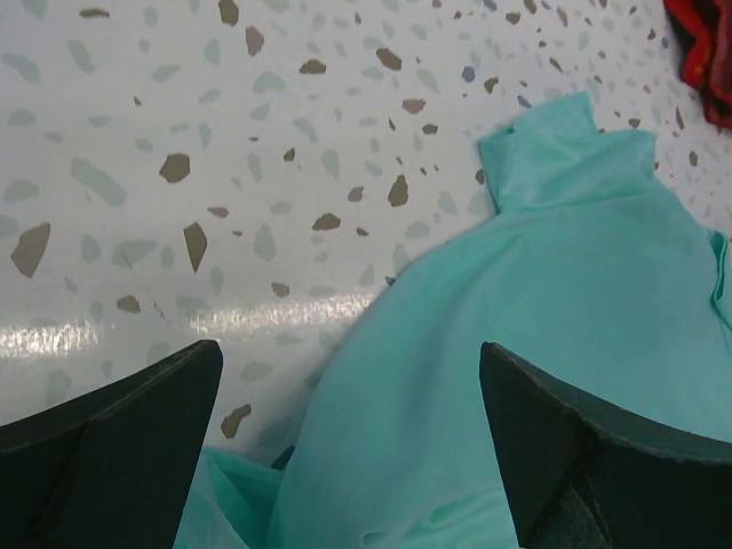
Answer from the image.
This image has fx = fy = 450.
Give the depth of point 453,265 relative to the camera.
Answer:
312 mm
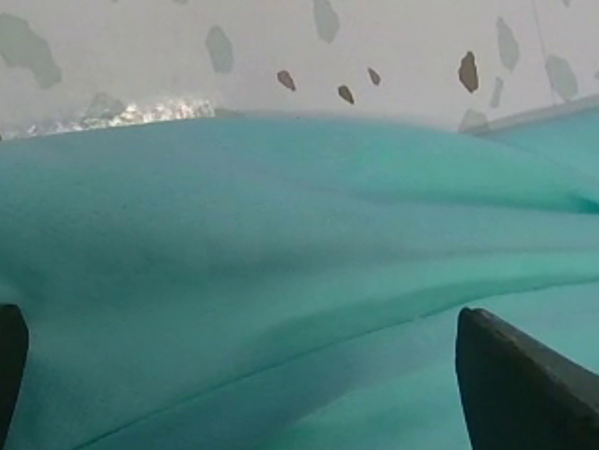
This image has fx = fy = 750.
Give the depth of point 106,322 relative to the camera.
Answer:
160 mm
